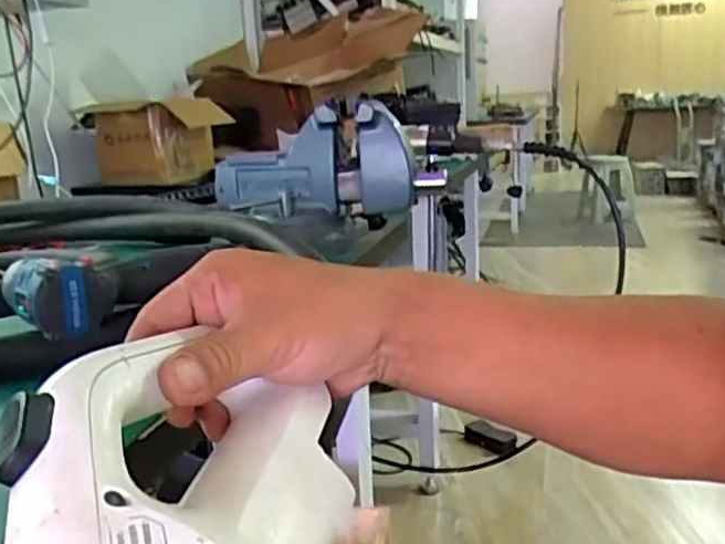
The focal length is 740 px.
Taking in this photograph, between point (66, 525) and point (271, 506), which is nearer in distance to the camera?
point (66, 525)

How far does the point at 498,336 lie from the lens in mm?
361

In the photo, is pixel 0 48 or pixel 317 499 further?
pixel 0 48

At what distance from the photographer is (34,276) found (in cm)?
54.0

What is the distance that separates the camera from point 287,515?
10.03 inches

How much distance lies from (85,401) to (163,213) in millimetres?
782

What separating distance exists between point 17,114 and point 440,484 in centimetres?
129.4

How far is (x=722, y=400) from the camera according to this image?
0.360 m

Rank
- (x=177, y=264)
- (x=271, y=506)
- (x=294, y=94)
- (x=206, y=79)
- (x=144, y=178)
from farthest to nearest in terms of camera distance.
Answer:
(x=294, y=94), (x=206, y=79), (x=144, y=178), (x=177, y=264), (x=271, y=506)

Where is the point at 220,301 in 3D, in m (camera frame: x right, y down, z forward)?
(-0.063, 0.013, 0.325)

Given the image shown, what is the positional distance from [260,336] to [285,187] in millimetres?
711

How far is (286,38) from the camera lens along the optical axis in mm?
2421

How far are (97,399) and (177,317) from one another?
0.076 m

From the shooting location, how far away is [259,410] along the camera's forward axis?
1.034ft

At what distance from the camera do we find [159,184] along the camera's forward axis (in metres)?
1.788

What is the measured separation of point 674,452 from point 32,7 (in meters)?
1.281

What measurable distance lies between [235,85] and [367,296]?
76.14 inches

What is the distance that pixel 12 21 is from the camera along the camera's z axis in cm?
127.3

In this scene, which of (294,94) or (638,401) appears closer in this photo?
(638,401)

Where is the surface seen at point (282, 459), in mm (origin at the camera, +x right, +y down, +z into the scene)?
(-30, 71, 277)

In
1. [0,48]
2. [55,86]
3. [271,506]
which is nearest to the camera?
[271,506]

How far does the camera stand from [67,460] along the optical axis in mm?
219

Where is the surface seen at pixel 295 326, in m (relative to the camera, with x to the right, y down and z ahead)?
(-0.029, 0.024, 0.316)
